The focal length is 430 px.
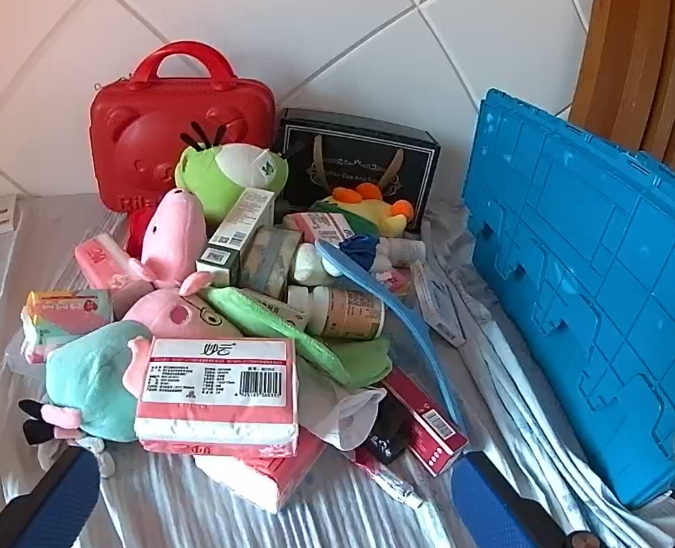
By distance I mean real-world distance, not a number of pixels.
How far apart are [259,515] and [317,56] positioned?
0.719 metres

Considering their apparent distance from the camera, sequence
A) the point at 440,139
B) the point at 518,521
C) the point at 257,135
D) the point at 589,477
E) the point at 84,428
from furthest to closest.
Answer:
the point at 440,139
the point at 257,135
the point at 589,477
the point at 84,428
the point at 518,521

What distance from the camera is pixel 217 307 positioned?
393 millimetres

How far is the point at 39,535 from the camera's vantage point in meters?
0.059

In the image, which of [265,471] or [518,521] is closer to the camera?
[518,521]

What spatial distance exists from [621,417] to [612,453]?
50 millimetres

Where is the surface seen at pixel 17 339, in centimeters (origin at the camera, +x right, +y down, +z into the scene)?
(-34.8, 6.2, 37.3)

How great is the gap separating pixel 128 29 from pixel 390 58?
0.472m

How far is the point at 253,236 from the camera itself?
45.5cm

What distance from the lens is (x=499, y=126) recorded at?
22.98 inches

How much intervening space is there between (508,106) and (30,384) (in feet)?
2.270

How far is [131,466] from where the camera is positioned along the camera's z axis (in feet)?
0.984

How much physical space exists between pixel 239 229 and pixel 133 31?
46.4cm

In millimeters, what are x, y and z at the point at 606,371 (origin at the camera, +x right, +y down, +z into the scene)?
(286, 89, 380)

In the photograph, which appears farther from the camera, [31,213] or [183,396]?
[31,213]

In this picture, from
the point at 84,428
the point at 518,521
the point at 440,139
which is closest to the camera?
the point at 518,521

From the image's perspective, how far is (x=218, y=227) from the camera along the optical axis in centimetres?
48.5

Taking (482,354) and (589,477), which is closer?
(589,477)

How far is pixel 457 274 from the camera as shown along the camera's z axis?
2.123ft

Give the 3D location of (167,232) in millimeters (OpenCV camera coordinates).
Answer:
(-172, -46, 417)

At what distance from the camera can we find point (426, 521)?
1.073 feet

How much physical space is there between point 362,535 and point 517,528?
0.278 m

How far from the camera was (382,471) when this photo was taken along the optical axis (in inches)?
14.03
